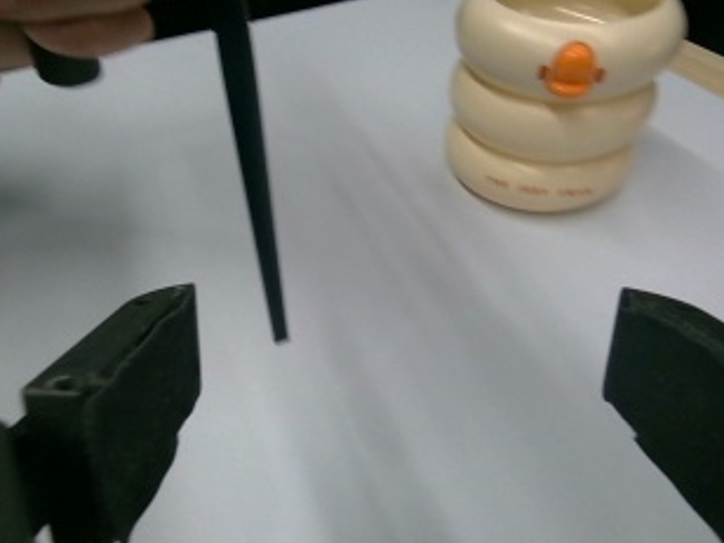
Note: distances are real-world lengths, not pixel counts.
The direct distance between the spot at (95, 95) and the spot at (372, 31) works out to 23.4 centimeters.
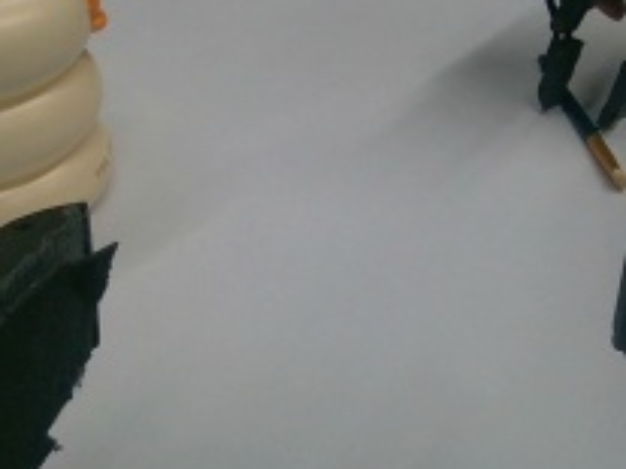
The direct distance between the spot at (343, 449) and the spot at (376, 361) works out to 3.7 centimeters.
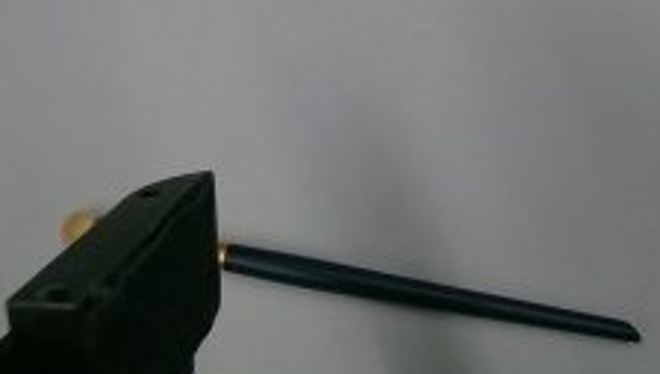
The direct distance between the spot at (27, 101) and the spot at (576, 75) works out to 15.5 centimeters.
